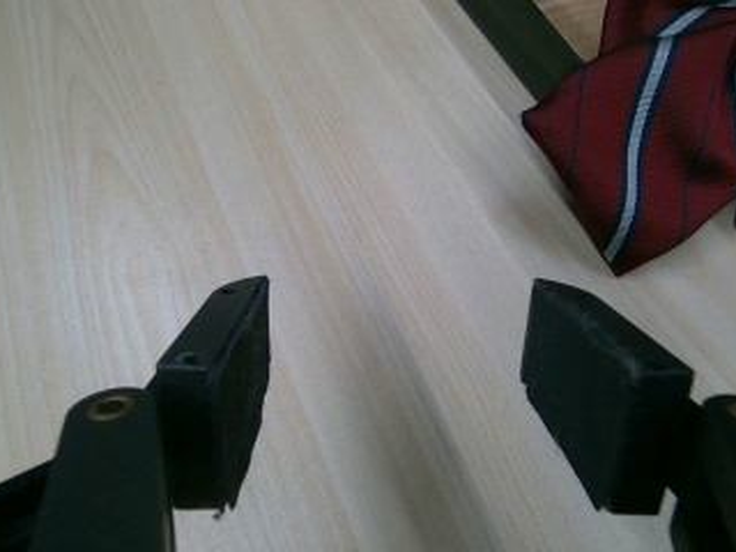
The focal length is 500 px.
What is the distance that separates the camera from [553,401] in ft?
0.302

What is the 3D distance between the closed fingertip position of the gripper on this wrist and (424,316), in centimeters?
5.4

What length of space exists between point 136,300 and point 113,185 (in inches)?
1.95

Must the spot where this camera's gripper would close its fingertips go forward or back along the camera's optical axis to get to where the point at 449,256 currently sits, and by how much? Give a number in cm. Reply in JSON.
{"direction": "forward", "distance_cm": 5.9}

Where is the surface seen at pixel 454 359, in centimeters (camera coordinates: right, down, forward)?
(2.7, 2.7, 15.9)

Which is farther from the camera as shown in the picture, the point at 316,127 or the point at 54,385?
the point at 316,127

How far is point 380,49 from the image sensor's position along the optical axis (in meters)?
0.203

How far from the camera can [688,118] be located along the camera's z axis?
151mm

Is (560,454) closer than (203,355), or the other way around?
(203,355)

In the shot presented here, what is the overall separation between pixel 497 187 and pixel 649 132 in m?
0.048

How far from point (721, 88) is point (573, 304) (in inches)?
4.53

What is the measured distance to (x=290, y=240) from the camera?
0.578 ft

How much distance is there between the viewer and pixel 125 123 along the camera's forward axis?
0.648 feet

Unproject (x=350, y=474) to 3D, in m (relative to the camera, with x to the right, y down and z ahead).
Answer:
(-0.005, 0.059, 0.149)

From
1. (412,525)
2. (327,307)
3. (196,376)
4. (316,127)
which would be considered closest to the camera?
(196,376)

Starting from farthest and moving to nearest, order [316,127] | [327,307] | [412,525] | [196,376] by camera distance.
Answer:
[316,127], [327,307], [412,525], [196,376]

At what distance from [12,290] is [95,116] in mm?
77

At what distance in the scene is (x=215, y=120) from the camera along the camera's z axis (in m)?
0.195

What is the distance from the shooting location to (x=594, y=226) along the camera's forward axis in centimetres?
16.0

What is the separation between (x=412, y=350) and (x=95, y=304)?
111 mm

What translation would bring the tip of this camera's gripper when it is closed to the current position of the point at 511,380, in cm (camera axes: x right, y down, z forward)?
(4.0, 2.6, 4.4)

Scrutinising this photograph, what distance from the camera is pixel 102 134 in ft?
0.644

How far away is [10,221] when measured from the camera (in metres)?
0.184

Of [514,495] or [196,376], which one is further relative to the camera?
[514,495]

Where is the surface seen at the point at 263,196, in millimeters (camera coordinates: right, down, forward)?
(-39, -29, 183)

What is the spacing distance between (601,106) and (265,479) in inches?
5.93

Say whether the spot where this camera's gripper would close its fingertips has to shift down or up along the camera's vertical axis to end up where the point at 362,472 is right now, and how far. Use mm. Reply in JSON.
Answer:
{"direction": "down", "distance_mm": 52}
